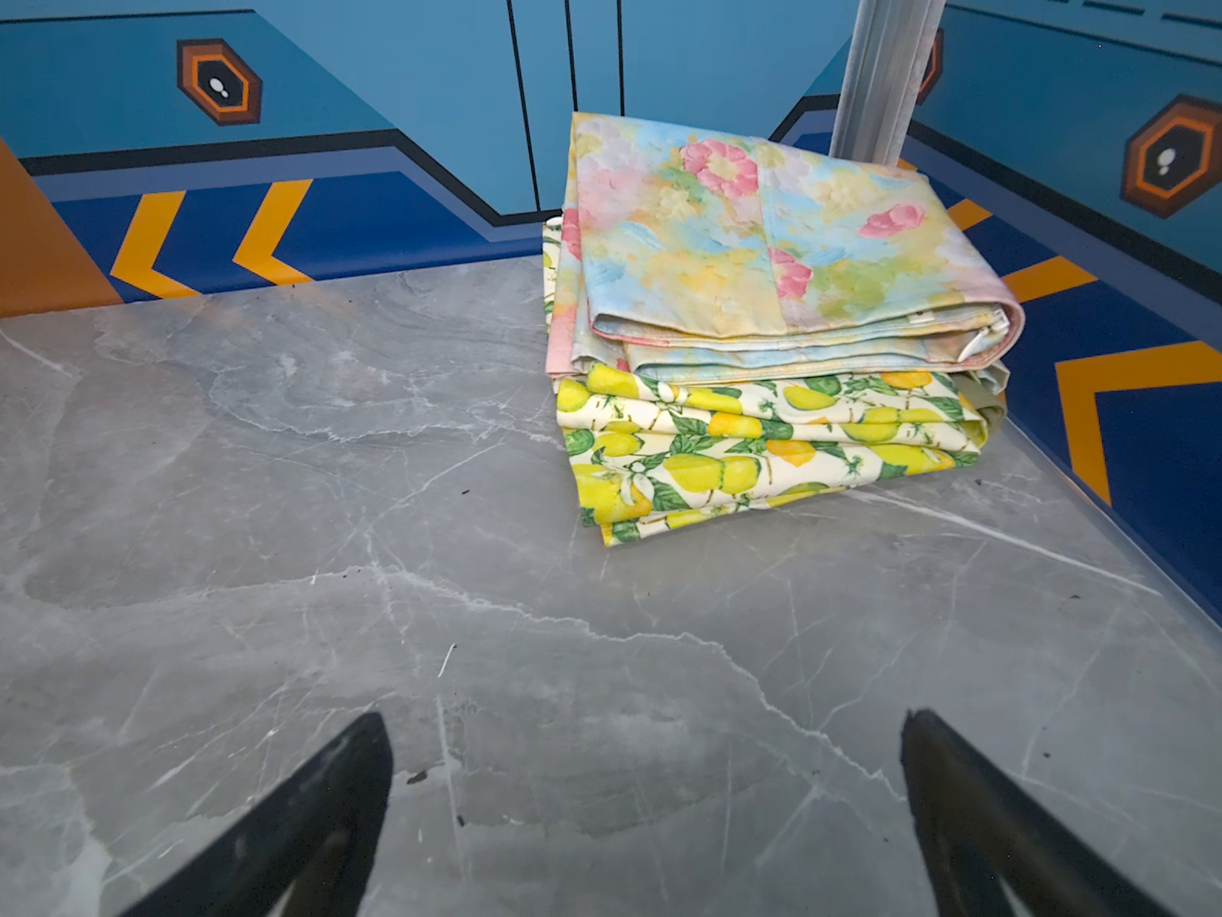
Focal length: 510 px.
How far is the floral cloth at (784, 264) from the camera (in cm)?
24.7
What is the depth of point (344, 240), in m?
0.41
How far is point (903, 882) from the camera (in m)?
0.14
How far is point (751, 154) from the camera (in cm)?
31.1
